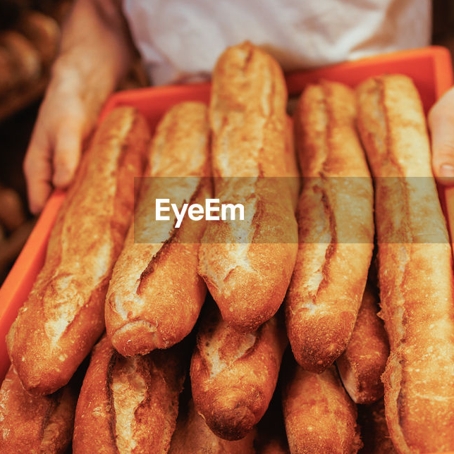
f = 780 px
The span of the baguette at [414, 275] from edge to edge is seventy-one millimetres.
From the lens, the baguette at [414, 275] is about seven hundred fifty millimetres away.
